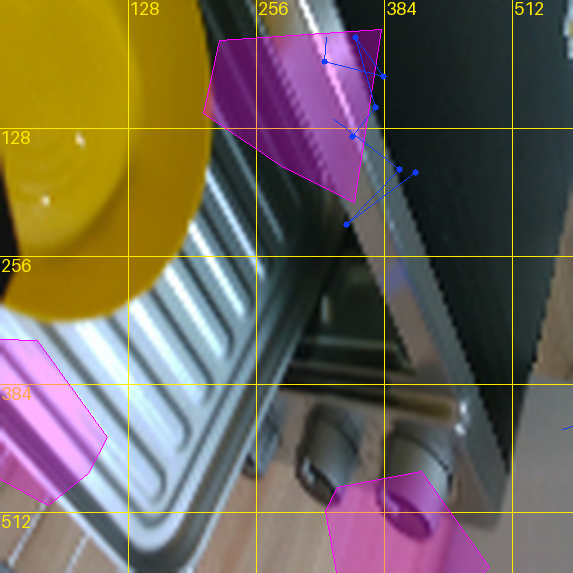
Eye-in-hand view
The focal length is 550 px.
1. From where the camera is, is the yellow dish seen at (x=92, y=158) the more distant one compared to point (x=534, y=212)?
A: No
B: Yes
A
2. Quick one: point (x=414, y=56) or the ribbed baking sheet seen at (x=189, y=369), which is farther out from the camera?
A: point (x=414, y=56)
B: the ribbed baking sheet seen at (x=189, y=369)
B
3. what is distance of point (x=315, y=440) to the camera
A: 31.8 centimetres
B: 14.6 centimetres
A
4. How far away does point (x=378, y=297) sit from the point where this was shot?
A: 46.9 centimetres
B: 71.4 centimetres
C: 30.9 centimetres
C
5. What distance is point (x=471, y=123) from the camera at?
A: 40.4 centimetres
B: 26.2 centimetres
B
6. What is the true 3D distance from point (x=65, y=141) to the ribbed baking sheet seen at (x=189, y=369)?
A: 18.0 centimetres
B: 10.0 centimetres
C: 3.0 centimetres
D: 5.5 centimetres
B
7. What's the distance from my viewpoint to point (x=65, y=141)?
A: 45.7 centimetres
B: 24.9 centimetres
B
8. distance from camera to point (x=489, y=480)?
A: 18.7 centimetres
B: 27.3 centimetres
B
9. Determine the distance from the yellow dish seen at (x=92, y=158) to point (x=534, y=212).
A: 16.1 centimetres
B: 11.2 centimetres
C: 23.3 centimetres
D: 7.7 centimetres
C
